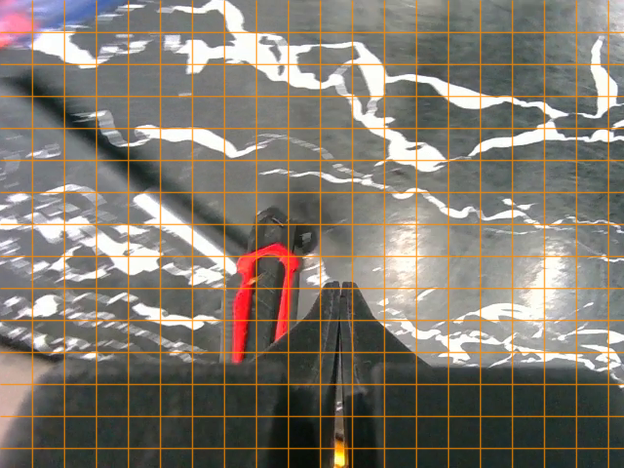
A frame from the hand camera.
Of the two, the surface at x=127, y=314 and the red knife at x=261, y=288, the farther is the surface at x=127, y=314.
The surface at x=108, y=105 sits 205 millimeters from the camera.
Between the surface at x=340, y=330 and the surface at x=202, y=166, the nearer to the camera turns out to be the surface at x=340, y=330.
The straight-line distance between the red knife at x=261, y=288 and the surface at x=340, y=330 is 81 millimeters.
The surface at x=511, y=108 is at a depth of 139 millimeters.
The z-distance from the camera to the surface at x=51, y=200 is 267 millimeters.
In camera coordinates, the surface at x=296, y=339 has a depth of 93 millimeters.
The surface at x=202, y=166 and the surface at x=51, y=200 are 123 millimeters apart.
